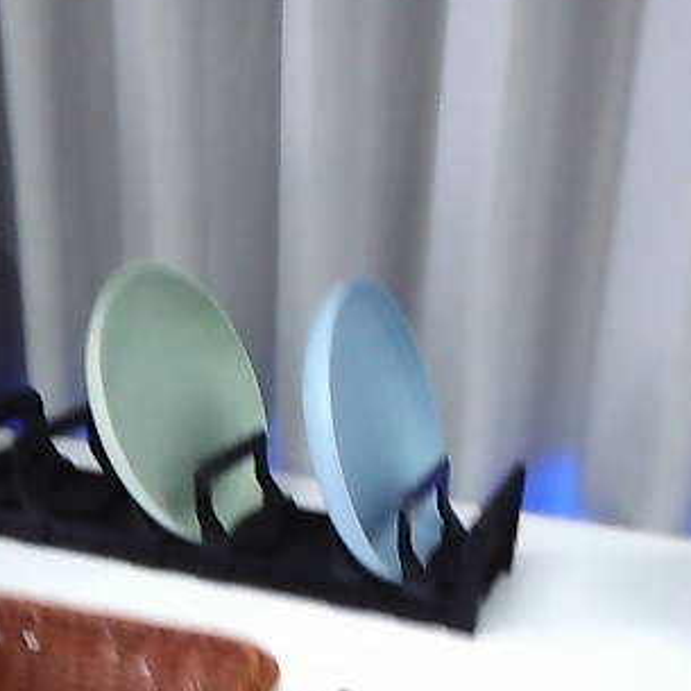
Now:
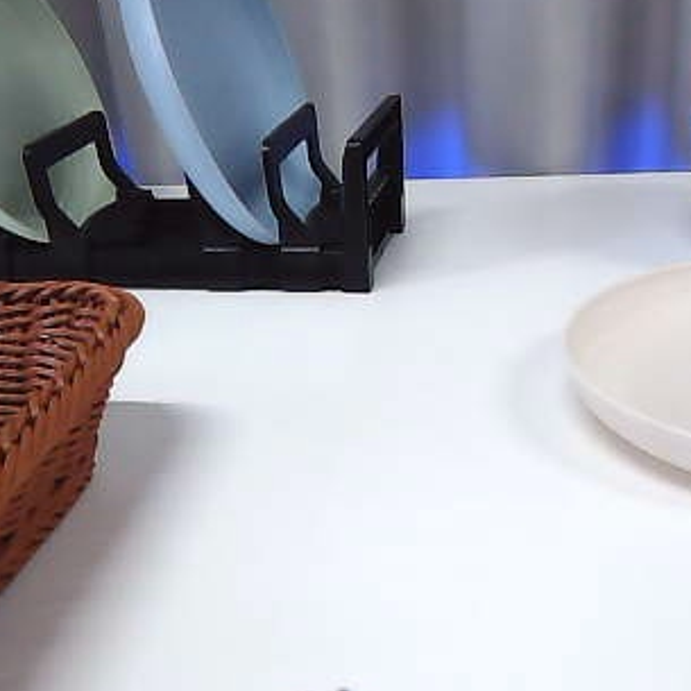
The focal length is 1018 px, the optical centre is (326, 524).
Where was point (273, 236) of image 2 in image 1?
[395, 578]
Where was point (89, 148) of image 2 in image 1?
[248, 460]
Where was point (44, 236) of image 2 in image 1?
[197, 538]
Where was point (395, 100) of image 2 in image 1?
[520, 467]
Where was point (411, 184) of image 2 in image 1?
[523, 526]
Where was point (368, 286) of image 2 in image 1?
[472, 625]
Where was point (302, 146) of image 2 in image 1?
[433, 490]
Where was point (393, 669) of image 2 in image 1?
out of view
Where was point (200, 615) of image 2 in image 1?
out of view
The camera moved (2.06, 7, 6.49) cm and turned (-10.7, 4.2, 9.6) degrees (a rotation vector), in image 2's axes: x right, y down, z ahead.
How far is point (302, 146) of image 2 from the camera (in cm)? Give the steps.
Match in image 1: (433, 490)
Lens distortion: small
Without the rotation = (433, 490) rotated by (10.7, -4.2, -9.6) degrees = (336, 286)
Shift in y = 286 - 146 = 140 px
Pixels from centre = 286 - 524 = -238 px
Depth = (focal length * move down - pixels from centre * move ahead) / shift = (1018 * 7 - (-238) * 6.49) / 140 = (7126 - (-1544.62)) / 140 = 8670.62 / 140 = 61.9 cm
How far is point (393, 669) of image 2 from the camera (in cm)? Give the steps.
Match in image 1: out of view, so can't triangulate
Depth by eye ~ 30.5 cm
